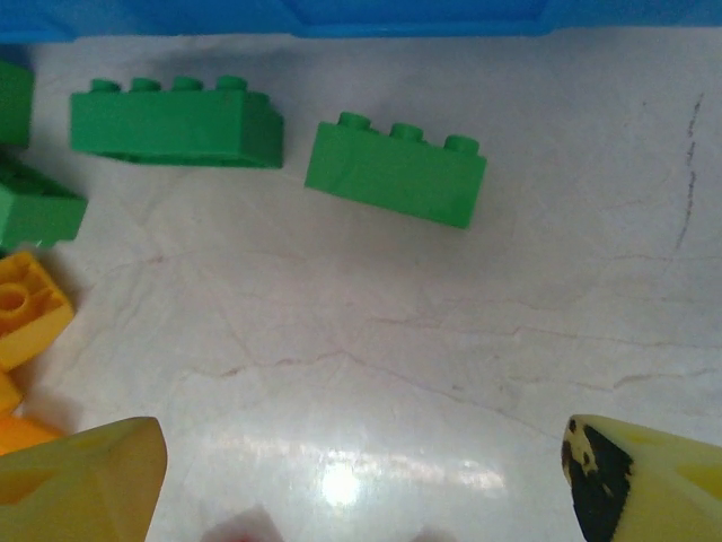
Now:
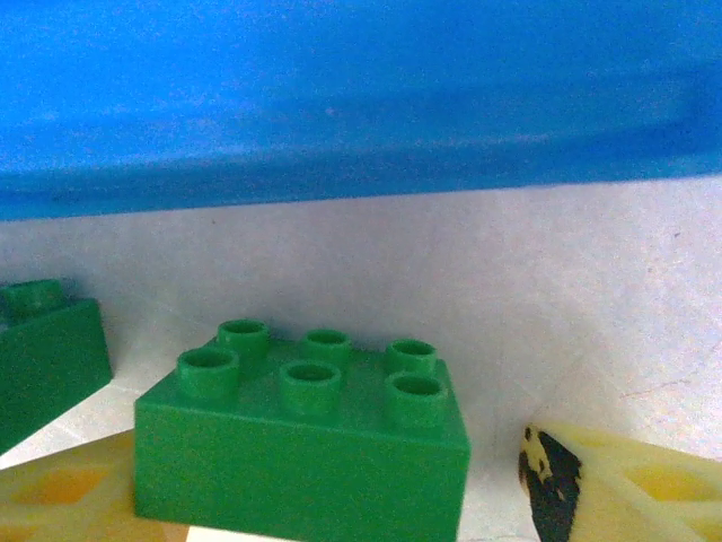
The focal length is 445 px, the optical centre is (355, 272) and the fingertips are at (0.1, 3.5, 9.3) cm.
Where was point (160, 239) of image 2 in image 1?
[327, 84]
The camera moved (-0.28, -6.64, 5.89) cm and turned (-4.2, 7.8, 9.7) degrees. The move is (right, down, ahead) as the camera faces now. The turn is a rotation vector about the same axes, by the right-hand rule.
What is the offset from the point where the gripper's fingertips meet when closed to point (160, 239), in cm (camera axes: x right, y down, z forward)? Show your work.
Same point in image 1: (327, 84)
Lens distortion: small
With the camera's turn undone = (327, 84) rotated by (4.2, -7.8, -9.7) degrees = (227, 53)
Parallax in y = 53 - 239 = -186 px
Pixels from centre = 53 - 272 = -219 px
Depth = (focal length × move down - pixels from centre × move ahead) / parallax = (445 × (-6.64) - (-219) × 5.89) / (-186) = (-2954.8 - (-1289.91)) / (-186) = -1664.89 / (-186) = 9.0 cm
Right of the camera = (x - centre x) × depth / focal length = (160 - 355) × 9.0 / 445 = -3.9 cm
Down from the camera = (y - centre y) × depth / focal length = (239 - 272) × 9.0 / 445 = -0.7 cm
From the fingertips = (right, down, depth) - fingertips = (-3.9, -0.7, 9.0) - (0.1, 3.5, 9.3) = (-4.0, -4.2, -0.3) cm
Between the fingers? no
